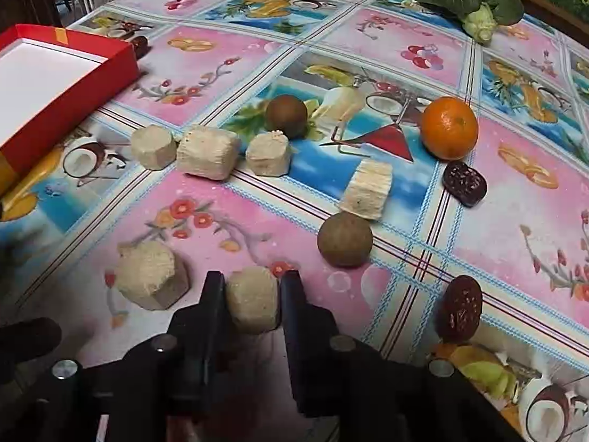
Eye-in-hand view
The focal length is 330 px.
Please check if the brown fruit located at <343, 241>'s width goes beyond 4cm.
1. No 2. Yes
1. No
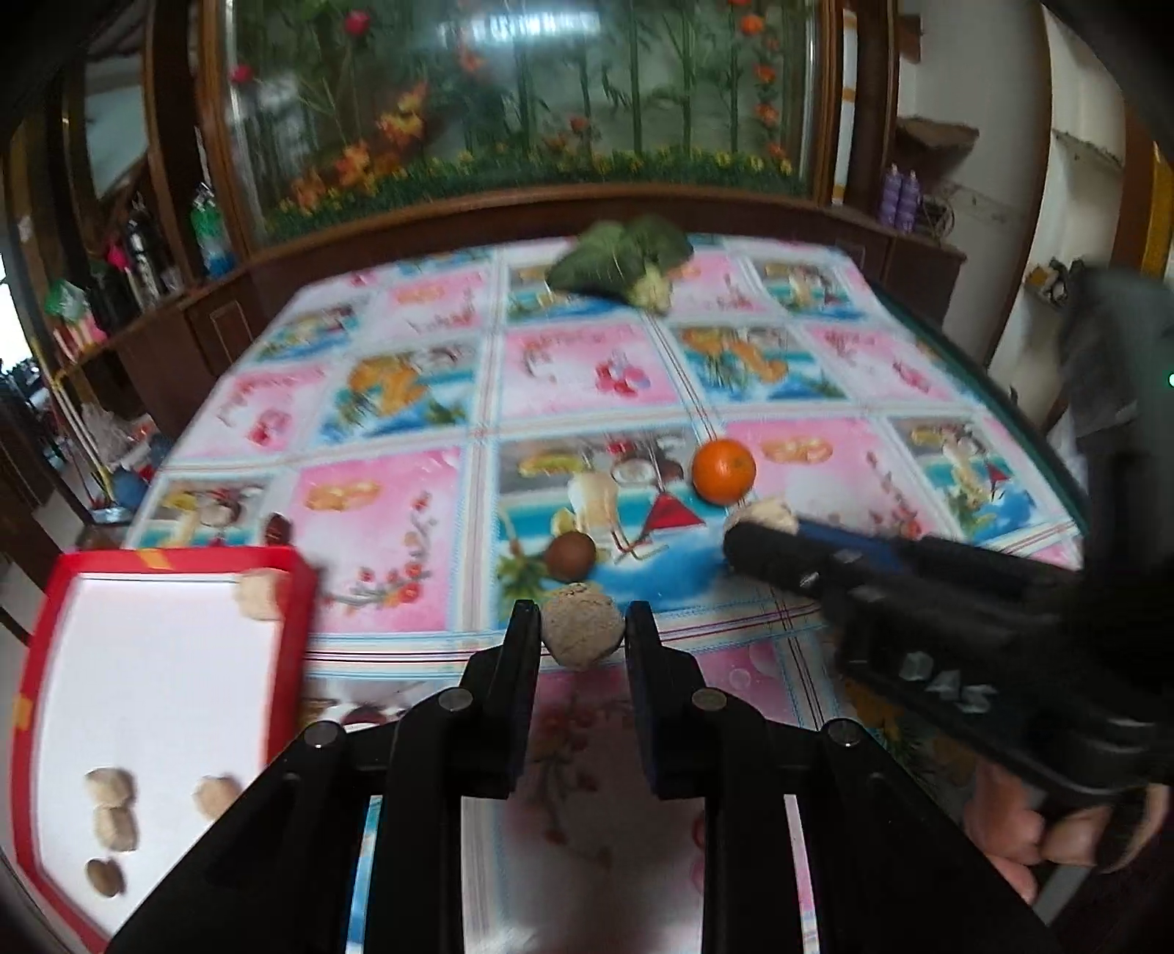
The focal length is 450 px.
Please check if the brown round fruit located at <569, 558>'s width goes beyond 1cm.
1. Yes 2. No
1. Yes
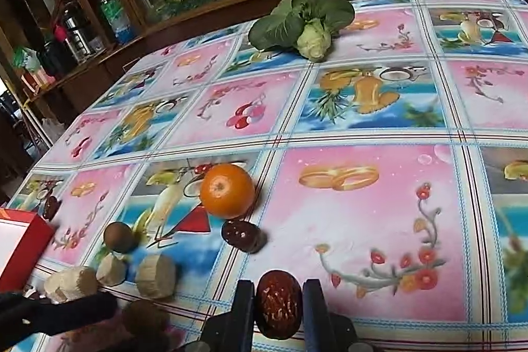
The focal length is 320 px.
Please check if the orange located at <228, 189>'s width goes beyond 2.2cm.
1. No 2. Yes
2. Yes
